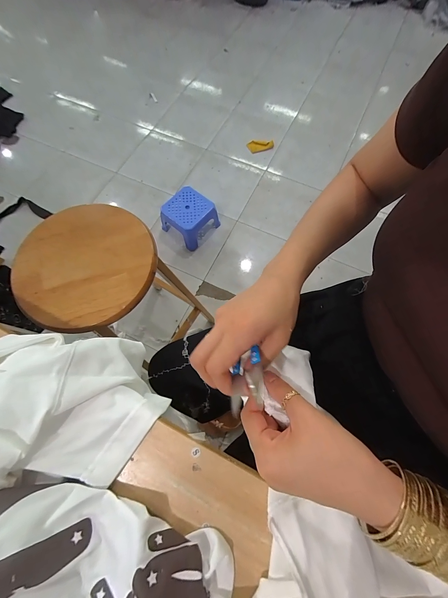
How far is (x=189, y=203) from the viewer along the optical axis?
47.99 inches

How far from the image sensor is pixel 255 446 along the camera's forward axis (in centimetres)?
19.0

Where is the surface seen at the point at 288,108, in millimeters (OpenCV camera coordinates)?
(423, -1256, 1632)

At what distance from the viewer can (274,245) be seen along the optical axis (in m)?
1.292

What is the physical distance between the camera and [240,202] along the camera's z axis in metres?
1.379

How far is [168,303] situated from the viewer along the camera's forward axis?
1.198m

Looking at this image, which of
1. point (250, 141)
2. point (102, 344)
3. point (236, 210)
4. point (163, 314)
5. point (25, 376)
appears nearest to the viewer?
point (25, 376)

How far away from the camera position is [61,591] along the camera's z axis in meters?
0.234

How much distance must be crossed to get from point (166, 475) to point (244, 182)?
146.2 cm

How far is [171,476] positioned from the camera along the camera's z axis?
294 millimetres

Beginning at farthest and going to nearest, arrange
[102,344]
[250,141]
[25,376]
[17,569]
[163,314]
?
[250,141] > [163,314] > [102,344] > [25,376] > [17,569]

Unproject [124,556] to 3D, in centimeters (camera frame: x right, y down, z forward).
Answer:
(-9.4, 24.5, 23.5)

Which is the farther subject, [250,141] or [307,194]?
[250,141]

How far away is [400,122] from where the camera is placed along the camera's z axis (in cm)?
23.8

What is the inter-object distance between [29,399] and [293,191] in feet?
4.803

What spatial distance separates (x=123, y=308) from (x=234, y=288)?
81.5 centimetres

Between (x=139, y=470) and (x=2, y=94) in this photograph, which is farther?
(x=2, y=94)

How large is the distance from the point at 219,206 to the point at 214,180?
0.689 feet

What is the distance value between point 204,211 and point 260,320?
1.095 meters

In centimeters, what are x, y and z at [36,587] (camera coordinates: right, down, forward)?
(-16.5, 25.4, 21.7)

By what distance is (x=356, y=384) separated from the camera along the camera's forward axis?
1.203 ft

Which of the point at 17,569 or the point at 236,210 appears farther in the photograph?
the point at 236,210

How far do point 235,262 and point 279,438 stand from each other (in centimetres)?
113.8
